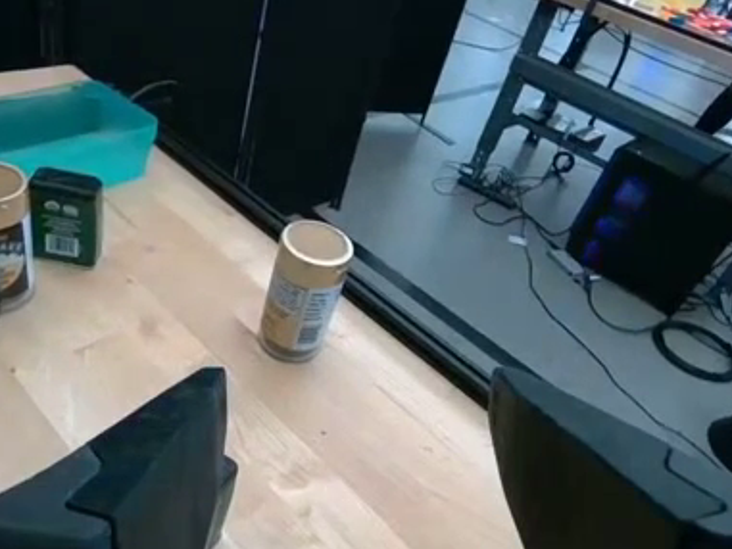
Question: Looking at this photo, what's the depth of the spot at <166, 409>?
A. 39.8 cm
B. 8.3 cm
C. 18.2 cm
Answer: B

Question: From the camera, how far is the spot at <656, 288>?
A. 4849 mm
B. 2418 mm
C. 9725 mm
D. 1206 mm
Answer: B

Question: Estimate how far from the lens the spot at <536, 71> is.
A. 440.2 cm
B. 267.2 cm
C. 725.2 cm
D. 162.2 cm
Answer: B

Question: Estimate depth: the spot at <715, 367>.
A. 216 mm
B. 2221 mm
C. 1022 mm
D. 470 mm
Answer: B

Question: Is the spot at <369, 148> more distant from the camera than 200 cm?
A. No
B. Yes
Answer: B

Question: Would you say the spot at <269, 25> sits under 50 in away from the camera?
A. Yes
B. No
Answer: B

